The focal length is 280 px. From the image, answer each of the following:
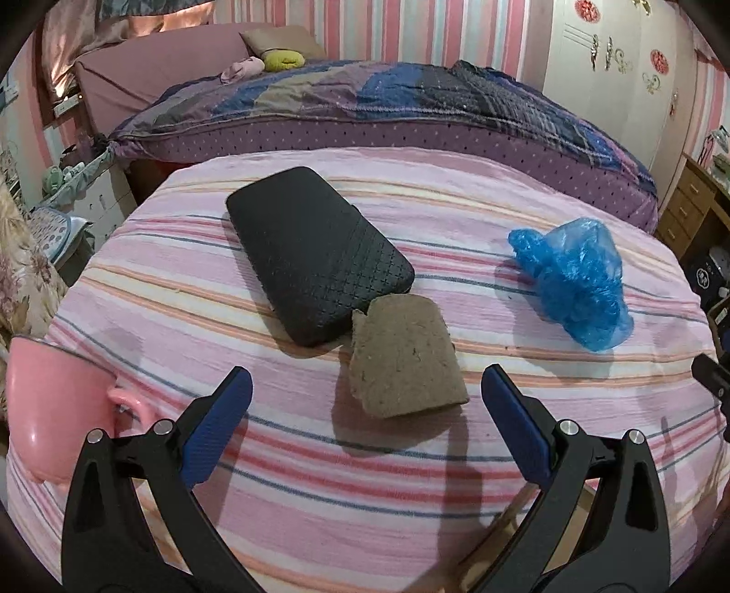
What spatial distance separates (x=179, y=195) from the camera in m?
0.241

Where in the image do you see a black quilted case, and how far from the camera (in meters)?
[315,255], 0.165 meters

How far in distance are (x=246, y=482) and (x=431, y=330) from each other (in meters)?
0.111

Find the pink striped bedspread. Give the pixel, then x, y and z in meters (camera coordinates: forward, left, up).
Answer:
[456, 219], at (0.201, -0.069, 0.054)

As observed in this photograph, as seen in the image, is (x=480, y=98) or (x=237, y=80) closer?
(x=480, y=98)

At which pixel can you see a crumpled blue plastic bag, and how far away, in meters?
(575, 283), 0.124 meters

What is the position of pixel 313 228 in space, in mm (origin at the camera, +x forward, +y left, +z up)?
(177, 33, 40)

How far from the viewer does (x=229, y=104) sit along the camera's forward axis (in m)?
0.677

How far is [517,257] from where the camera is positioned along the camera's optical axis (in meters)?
0.158

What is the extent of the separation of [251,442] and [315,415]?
0.034m

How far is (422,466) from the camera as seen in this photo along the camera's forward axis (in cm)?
10.5

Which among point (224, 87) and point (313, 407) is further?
point (224, 87)

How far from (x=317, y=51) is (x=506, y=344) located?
269.0 centimetres

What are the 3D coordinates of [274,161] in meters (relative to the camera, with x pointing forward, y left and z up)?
(0.263, 0.094, 0.134)

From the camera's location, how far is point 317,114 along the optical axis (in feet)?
1.994

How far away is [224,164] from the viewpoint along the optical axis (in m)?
0.275

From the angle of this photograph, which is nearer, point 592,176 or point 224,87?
point 592,176

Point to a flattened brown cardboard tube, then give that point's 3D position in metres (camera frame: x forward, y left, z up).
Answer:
[404, 360], at (0.115, -0.016, -0.029)

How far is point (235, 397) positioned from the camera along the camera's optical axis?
95 mm

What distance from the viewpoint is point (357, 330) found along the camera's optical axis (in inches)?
4.82
